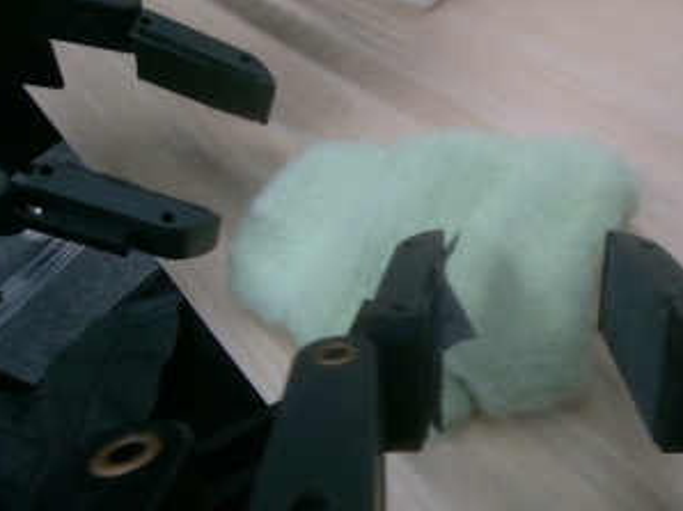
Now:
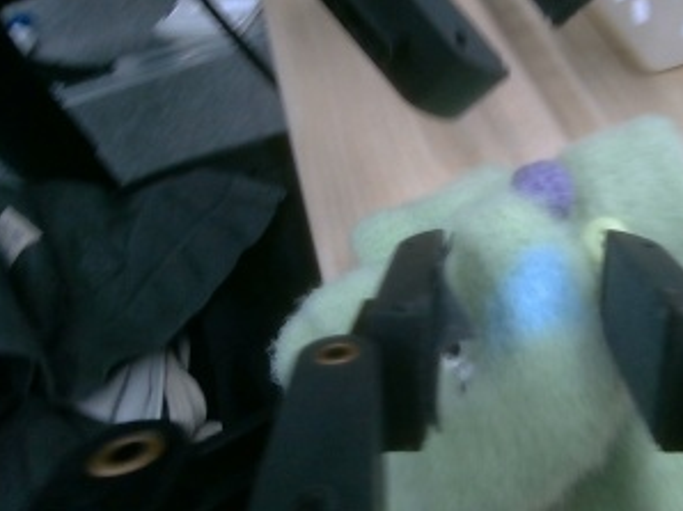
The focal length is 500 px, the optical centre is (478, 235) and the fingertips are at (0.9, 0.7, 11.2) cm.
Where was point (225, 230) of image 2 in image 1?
[137, 358]
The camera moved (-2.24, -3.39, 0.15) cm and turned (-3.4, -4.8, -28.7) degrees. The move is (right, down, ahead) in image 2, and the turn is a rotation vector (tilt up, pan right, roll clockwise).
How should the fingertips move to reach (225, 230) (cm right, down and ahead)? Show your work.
In image 1: (137, 358)
Lens distortion: small
With the camera's turn undone = (137, 358) rotated by (3.4, 4.8, 28.7) degrees = (186, 164)
Disparity in y = 164 - 230 = -66 px
Pixels from centre = 164 - 235 = -71 px
Depth = (focal length · move down - pixels from centre · move ahead) / disparity = (500 · (-3.39) - (-71) · 0.15) / (-66) = (-1695 - (-10.65)) / (-66) = -1684.35 / (-66) = 25.5 cm
Right of the camera = (x - centre x) · depth / focal length = (225 - 478) · 25.5 / 500 = -12.9 cm
Down from the camera = (y - centre y) · depth / focal length = (230 - 235) · 25.5 / 500 = -0.3 cm
Offset = (right, down, depth) - fingertips = (-12.9, -0.3, 25.5) - (0.9, 0.7, 11.2) = (-13.8, -1.0, 14.3) cm
If I closed now, would that point be between the fingertips? no
